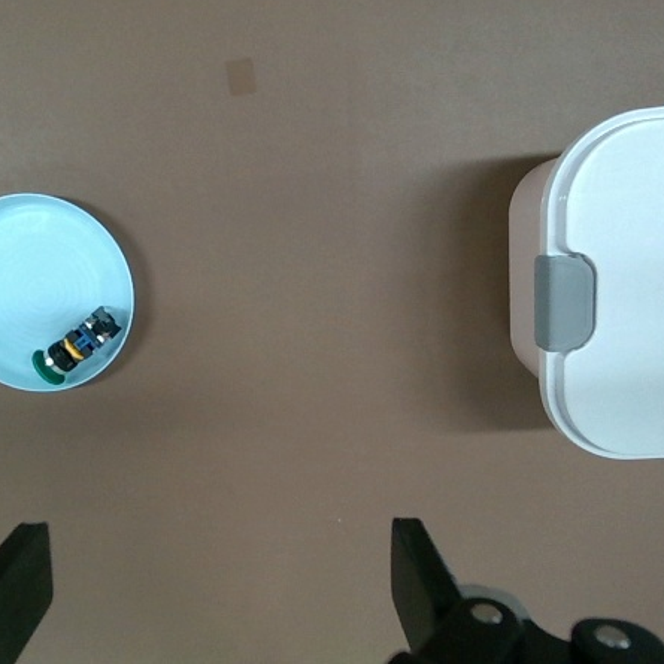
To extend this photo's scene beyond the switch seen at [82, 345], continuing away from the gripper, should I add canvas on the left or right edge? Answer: left
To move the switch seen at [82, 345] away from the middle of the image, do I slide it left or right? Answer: left
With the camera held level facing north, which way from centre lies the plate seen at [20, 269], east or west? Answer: west
